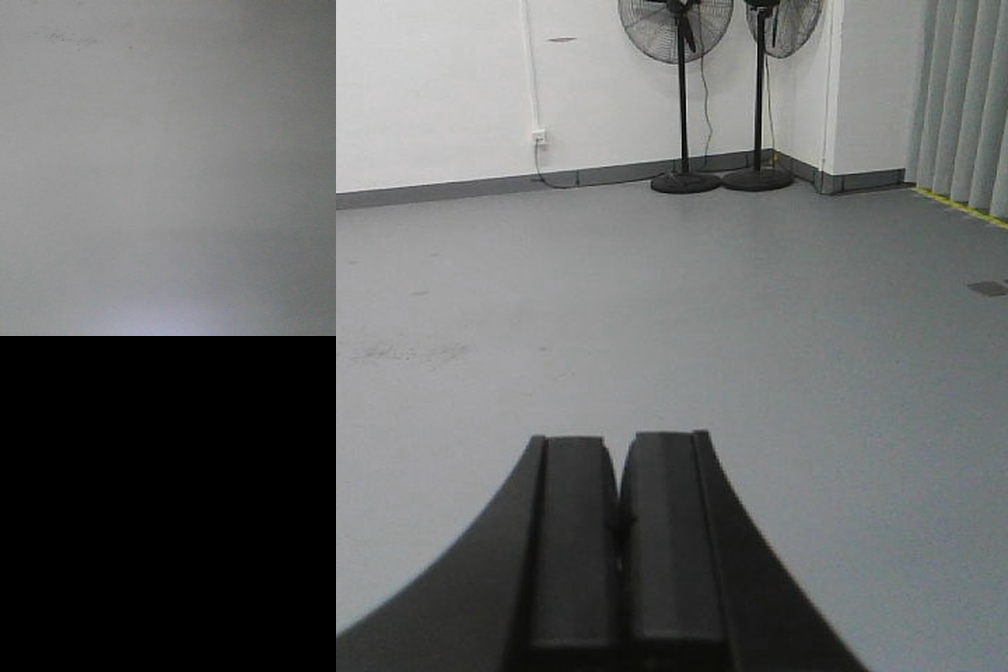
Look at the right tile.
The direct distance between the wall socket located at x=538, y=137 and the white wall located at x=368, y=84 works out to 3 feet.
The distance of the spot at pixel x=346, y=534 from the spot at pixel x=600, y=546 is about 5 feet.
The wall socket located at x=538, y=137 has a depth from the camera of 12 feet.
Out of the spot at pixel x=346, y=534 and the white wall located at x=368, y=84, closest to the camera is the spot at pixel x=346, y=534.
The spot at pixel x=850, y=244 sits 9 feet from the camera.
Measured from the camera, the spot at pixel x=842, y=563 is 4 feet away.
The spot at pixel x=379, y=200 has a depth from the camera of 12 feet.
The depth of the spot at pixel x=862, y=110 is 11 feet.
